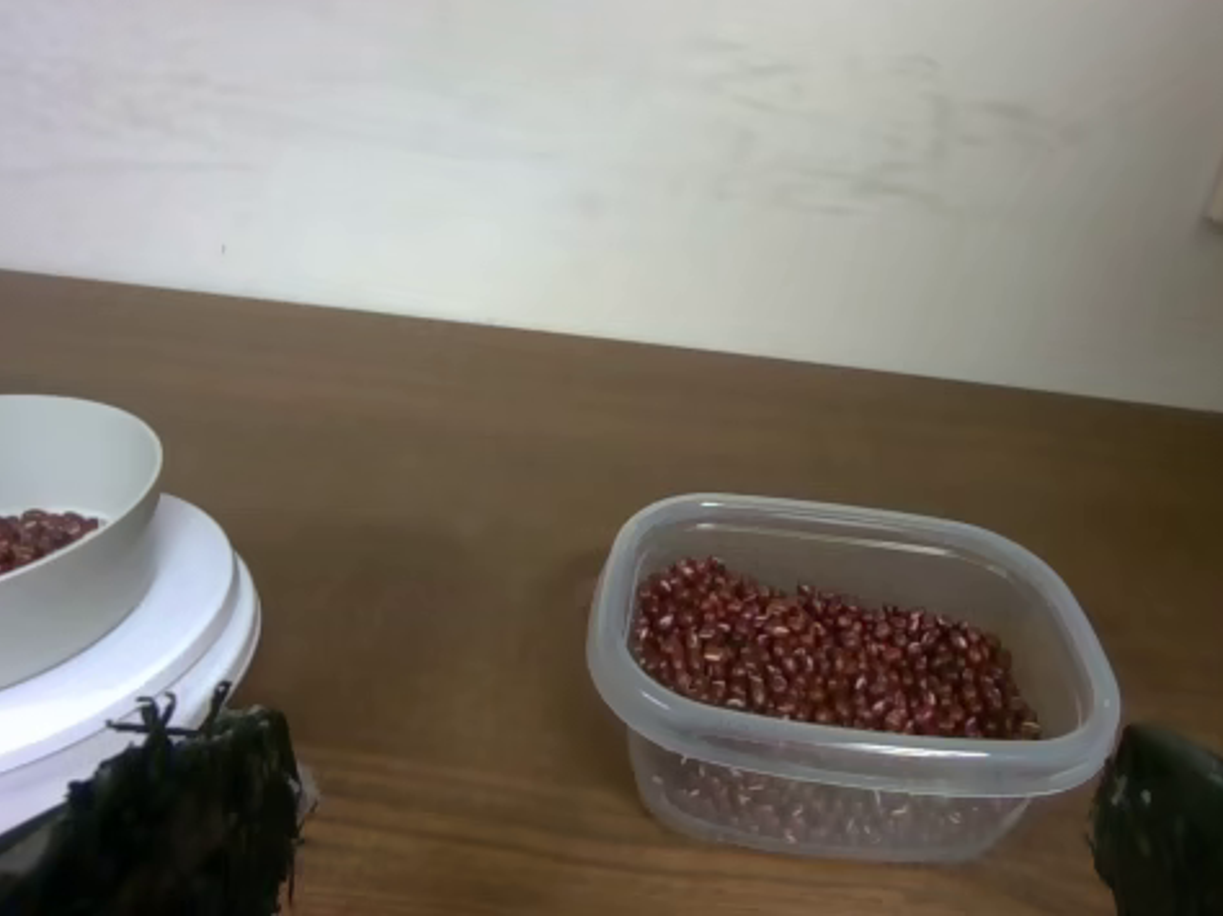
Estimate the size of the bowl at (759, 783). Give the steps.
Physical size: about 15.7 cm
Opposite edges: (589, 658), (1118, 706)
Apparent size = sqrt((1118 - 589)^2 + (706 - 658)^2) = 531 px
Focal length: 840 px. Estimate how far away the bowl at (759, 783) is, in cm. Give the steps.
Distance = focal length * physical size / apparent size = 840 * 15.7 / 531 = 24.8 cm
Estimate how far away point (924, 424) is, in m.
0.563
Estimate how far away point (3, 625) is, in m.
0.229
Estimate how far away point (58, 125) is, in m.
0.559
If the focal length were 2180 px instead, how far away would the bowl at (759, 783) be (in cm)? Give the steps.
Distance = focal length * physical size / apparent size = 2180 * 15.7 / 531 = 64.5 cm
